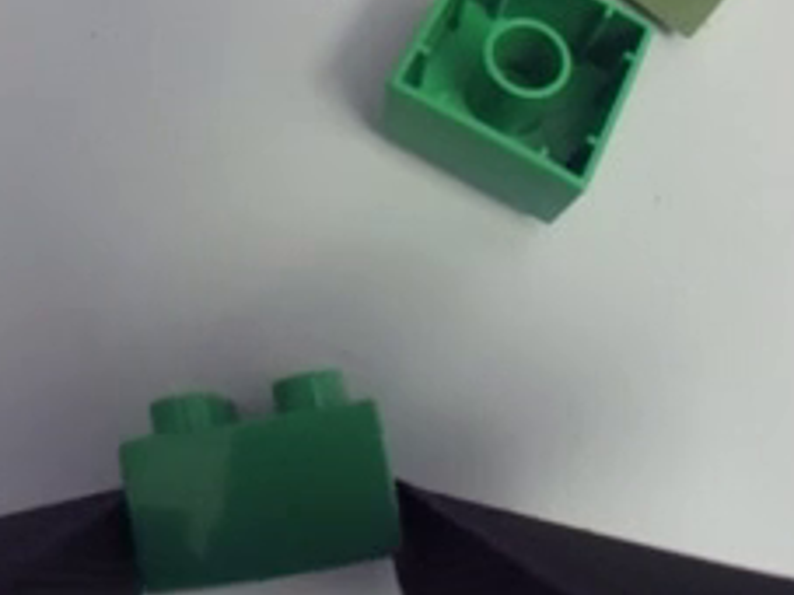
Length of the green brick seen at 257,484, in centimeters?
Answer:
4.0 cm
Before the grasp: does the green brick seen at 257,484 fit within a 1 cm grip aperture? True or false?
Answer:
false
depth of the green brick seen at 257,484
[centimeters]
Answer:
11.8 cm
